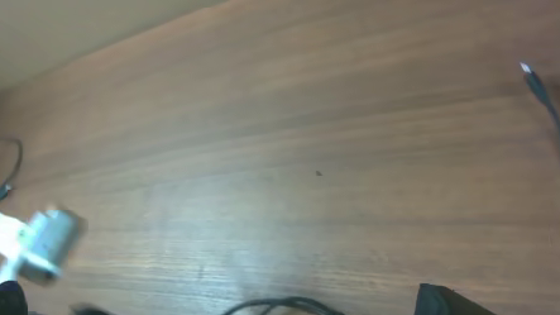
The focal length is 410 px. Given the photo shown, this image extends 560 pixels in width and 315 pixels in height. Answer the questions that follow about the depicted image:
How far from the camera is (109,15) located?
621 millimetres

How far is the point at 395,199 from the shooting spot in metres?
0.335

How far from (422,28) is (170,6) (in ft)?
1.228

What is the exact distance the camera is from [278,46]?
18.61 inches

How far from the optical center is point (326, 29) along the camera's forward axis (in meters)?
0.449

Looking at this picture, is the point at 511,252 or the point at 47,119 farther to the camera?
the point at 47,119

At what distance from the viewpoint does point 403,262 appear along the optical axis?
1.024ft

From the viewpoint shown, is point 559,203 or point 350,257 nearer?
point 559,203

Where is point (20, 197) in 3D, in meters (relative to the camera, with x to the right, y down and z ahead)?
(-0.410, 0.064, 0.601)

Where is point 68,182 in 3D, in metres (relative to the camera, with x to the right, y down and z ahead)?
(-0.303, 0.037, 0.555)

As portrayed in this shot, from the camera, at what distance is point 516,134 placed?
1.039ft

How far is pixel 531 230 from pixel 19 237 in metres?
0.320

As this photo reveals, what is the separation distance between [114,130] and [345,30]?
33.9cm

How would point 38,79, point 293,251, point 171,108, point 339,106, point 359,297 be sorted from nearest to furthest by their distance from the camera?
1. point 359,297
2. point 293,251
3. point 339,106
4. point 171,108
5. point 38,79

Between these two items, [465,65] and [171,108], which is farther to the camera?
[171,108]

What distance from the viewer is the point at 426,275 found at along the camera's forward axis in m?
0.302

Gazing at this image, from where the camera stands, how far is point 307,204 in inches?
14.49

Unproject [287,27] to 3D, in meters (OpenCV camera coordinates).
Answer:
(0.008, -0.151, 0.480)

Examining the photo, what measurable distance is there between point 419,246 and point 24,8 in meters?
0.673

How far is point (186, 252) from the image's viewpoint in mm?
405

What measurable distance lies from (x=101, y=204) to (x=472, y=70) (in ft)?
1.408

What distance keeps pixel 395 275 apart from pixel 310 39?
26.2cm

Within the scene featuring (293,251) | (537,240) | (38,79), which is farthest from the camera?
(38,79)
